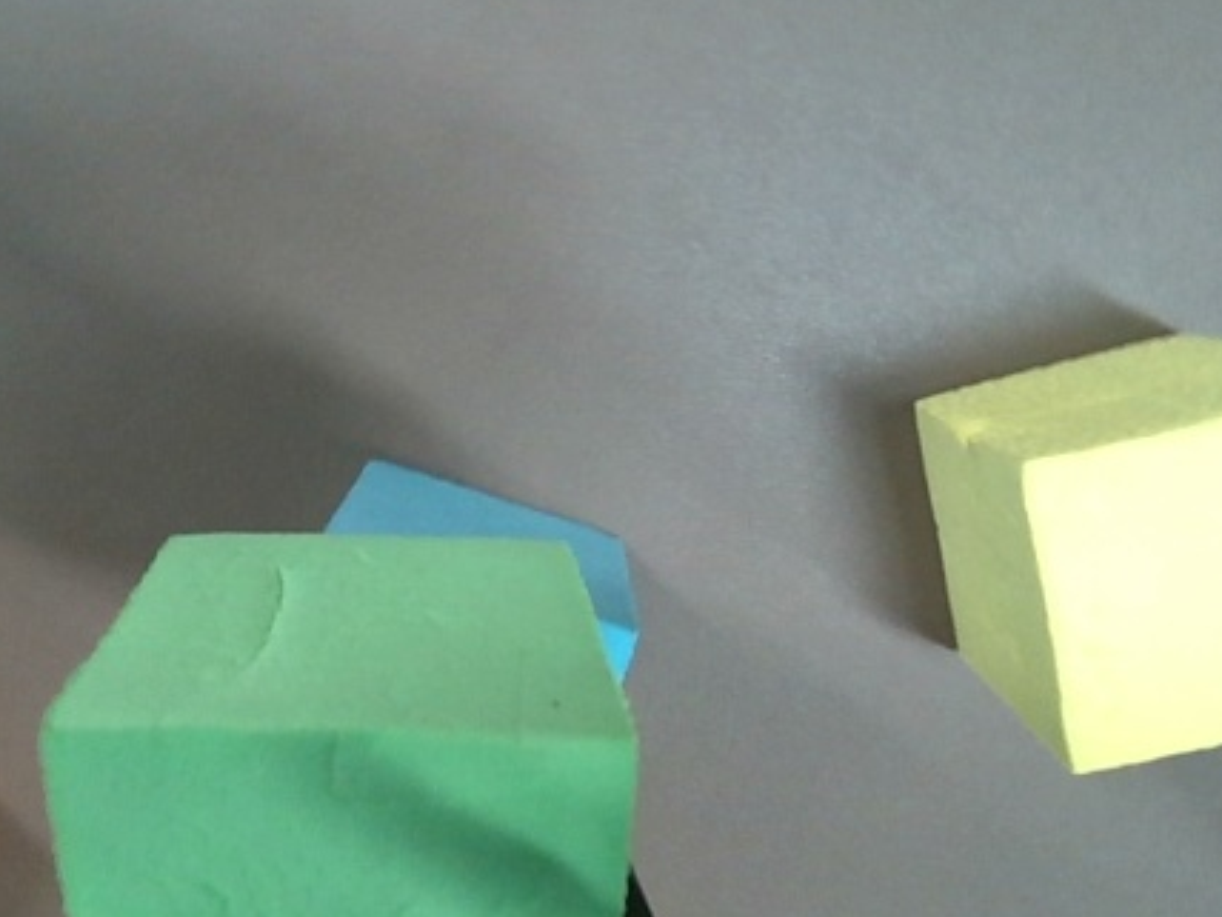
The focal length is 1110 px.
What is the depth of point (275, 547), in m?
0.15
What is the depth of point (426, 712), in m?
0.11
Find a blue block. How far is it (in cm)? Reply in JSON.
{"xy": [395, 501], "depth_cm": 23.5}
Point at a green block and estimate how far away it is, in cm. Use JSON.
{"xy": [344, 758], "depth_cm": 10.8}
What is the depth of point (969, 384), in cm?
24.2
